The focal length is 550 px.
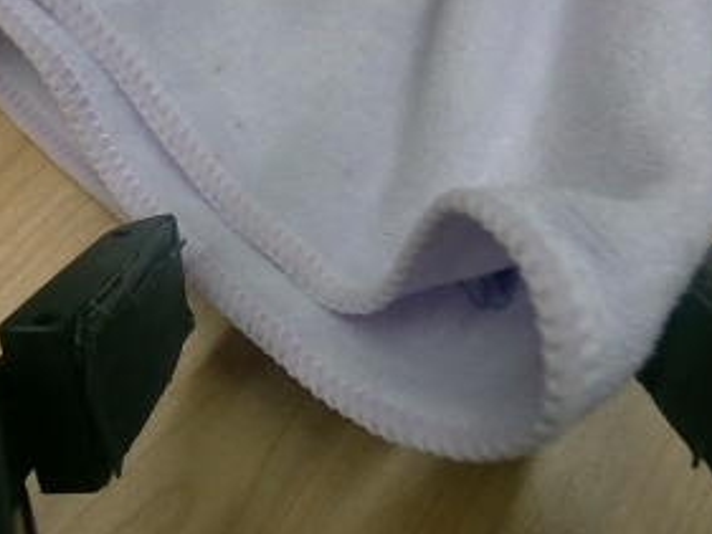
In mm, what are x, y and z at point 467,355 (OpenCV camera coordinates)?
(18, 14, 90)

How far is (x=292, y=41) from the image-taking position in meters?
0.116

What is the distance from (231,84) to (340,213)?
1.36 inches

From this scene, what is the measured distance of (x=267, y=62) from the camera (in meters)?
0.112

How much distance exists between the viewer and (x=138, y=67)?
99 mm

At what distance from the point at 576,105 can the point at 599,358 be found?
0.053m

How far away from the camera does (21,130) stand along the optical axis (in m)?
0.124

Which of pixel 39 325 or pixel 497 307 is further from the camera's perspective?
pixel 497 307

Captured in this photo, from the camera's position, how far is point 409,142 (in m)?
0.106

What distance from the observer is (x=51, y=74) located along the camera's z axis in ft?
0.320

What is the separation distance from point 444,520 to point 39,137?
0.116 metres

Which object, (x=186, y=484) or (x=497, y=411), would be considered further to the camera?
(x=186, y=484)

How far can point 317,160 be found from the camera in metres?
0.105

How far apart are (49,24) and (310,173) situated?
5.5 centimetres

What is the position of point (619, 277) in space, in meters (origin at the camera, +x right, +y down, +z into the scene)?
(0.034, 0.001, 0.070)

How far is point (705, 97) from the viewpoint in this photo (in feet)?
0.289

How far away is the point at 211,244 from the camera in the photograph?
9.6 cm

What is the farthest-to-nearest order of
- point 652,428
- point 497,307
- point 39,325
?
point 652,428, point 497,307, point 39,325

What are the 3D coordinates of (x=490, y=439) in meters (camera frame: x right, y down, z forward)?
(0.018, 0.024, 0.076)

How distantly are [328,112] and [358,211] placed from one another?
23 mm

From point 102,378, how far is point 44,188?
0.252 ft

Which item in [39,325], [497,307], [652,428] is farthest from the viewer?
[652,428]
